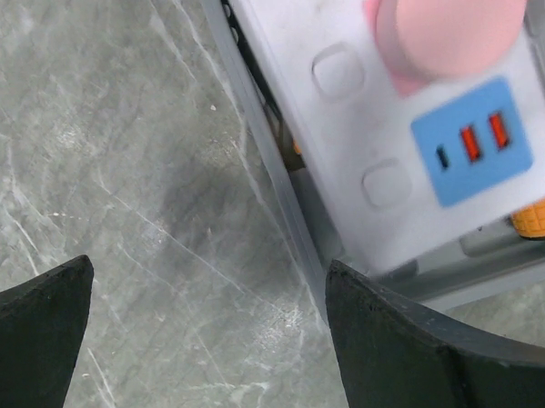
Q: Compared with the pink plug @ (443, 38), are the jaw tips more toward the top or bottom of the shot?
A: bottom
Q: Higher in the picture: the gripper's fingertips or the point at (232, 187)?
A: the point at (232, 187)
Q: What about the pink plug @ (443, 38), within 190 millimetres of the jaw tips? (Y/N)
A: Y
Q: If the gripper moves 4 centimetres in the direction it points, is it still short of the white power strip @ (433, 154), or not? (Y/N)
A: N
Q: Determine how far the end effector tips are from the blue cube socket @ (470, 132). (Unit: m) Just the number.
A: 0.101
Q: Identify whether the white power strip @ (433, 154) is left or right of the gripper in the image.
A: right
